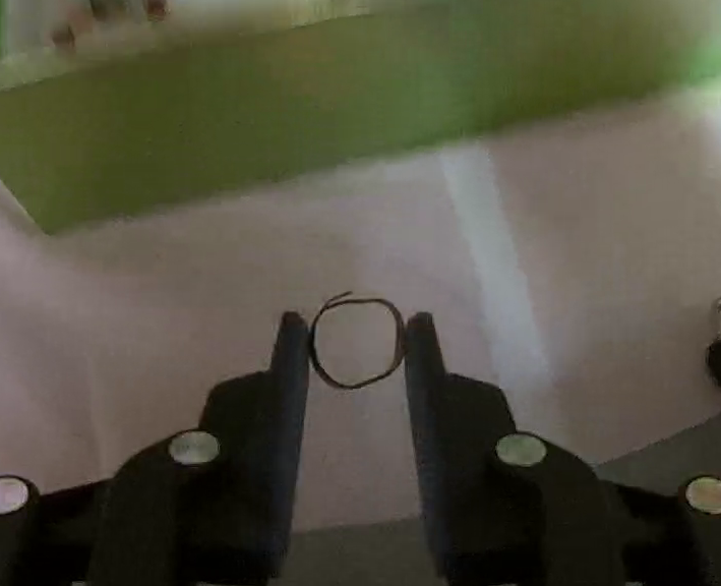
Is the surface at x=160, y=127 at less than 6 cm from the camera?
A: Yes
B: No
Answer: B
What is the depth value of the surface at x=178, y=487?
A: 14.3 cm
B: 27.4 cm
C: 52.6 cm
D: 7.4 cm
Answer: D
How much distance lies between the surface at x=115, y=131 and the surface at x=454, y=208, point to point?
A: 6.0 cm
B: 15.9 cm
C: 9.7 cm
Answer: C
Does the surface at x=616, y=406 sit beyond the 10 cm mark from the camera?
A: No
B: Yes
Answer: B
